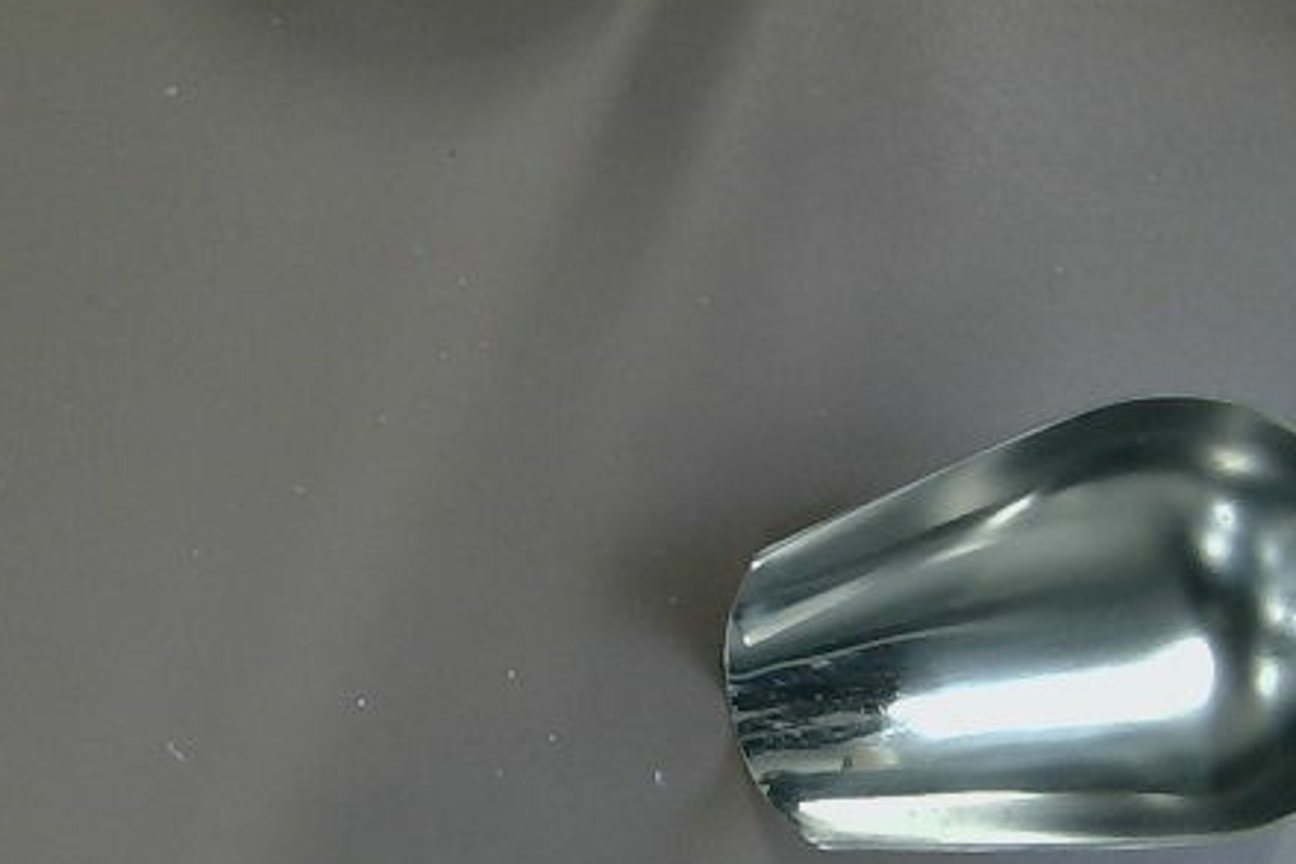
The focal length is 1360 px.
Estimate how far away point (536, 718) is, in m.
0.333
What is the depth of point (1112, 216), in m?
0.351
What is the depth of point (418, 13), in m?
0.366
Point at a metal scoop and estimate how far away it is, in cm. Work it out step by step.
Position in the image: (1080, 624)
Opposite edges: (1161, 397), (1171, 841)
Size in the image = √((1171 − 1161)² + (841 − 397)²) = 444 px
Actual size ≈ 9.7 cm
Distance from the camera = focal length × actual size / size in the image = 1360 × 9.7 / 444 = 29.7 cm
